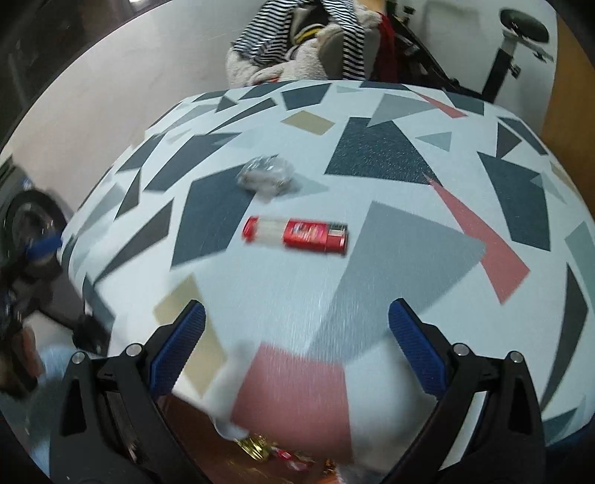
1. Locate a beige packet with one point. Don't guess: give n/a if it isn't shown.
n/a
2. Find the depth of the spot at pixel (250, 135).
30.7 centimetres
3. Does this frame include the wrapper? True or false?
true
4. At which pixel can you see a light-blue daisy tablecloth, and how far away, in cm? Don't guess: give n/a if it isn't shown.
n/a
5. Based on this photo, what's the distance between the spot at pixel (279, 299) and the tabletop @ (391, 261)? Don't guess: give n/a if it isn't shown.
8.3 centimetres
